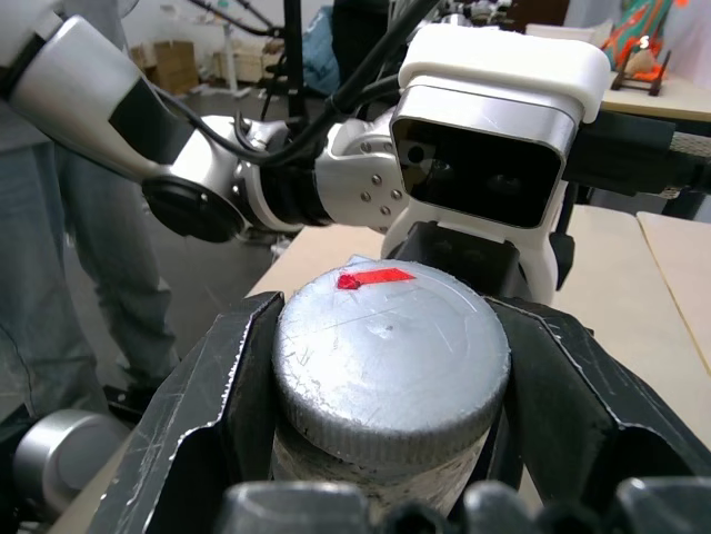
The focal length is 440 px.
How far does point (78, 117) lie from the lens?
24.0cm

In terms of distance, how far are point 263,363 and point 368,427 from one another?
22mm

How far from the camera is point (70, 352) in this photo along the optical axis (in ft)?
2.912

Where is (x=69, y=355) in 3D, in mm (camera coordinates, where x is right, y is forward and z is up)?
(-572, 887, -182)

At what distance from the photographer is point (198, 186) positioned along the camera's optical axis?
25.7cm

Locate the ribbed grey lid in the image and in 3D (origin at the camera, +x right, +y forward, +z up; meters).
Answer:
[388, 363], at (0.007, 0.077, -0.017)

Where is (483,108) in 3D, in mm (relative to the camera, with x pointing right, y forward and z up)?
(30, 98, 36)

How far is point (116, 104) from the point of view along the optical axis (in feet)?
0.808

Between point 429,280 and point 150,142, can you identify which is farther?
point 150,142

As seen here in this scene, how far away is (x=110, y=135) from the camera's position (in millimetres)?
250

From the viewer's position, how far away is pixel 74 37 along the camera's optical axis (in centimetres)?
23.2

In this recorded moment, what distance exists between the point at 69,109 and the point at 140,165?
0.147 feet

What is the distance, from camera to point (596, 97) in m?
0.093

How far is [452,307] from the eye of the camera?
8.9 centimetres

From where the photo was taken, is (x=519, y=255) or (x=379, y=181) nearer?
(x=519, y=255)

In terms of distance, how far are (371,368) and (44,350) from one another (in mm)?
991

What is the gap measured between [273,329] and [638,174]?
0.093m

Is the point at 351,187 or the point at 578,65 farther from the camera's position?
the point at 351,187
